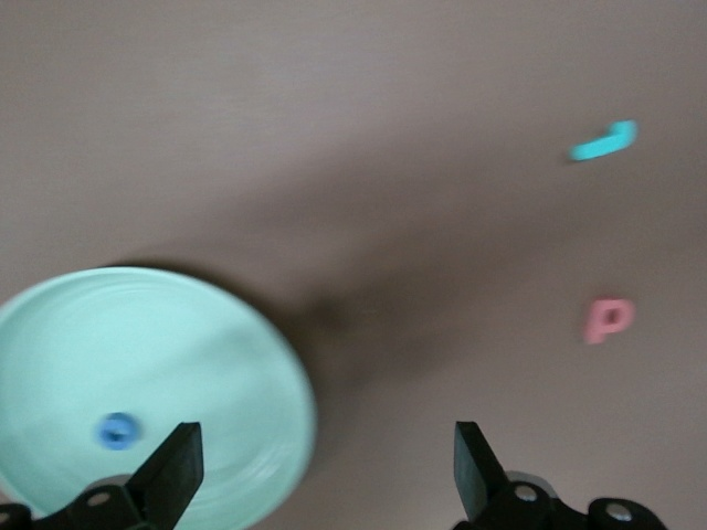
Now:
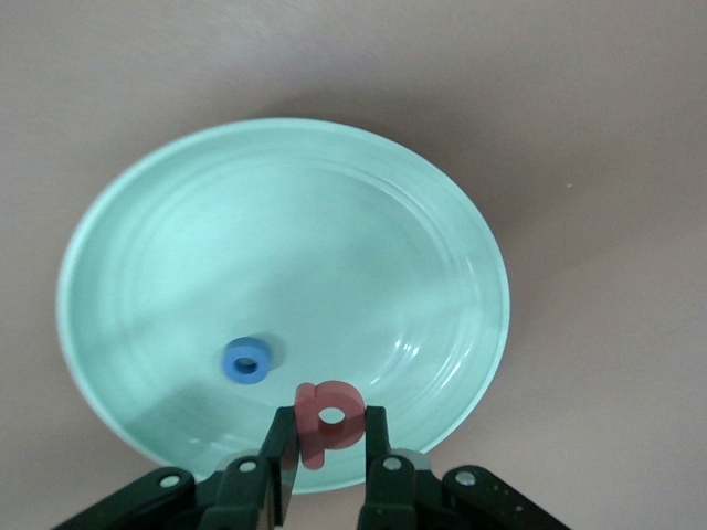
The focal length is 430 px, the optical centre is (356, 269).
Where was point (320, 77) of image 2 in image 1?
[174, 233]
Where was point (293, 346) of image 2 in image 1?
[154, 422]
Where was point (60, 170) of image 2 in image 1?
out of view
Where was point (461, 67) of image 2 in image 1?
[275, 230]
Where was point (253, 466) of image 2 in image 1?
on the gripper
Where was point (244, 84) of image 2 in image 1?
[121, 235]
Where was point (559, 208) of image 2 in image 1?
[364, 329]
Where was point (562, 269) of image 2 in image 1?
[374, 376]
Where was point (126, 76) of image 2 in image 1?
[39, 227]
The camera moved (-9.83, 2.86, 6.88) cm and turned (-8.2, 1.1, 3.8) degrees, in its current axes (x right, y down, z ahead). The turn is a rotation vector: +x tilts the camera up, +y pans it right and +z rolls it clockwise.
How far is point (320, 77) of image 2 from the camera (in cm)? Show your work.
In image 1: (174, 233)
Lens distortion: small
With the camera's turn undone = (174, 233) rotated by (8.2, -1.1, -3.8) degrees = (156, 182)
Parallax in x = 156 - 320 = -164 px
Pixels from centre = 156 - 356 = -200 px
Depth = (focal length * move right - pixels from centre * move ahead) / parallax = (430 * (-9.83) - (-200) * 6.88) / (-164) = (-4226.9 - (-1376)) / (-164) = -2850.9 / (-164) = 17.4 cm
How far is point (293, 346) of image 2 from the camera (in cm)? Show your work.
In image 1: (154, 422)
Lens distortion: small
With the camera's turn undone = (154, 422) rotated by (8.2, -1.1, -3.8) degrees = (161, 369)
Parallax in x = 161 - 293 = -132 px
Pixels from centre = 161 - 356 = -195 px
Depth = (focal length * move right - pixels from centre * move ahead) / parallax = (430 * (-9.83) - (-195) * 6.88) / (-132) = (-4226.9 - (-1341.6)) / (-132) = -2885.3 / (-132) = 21.9 cm
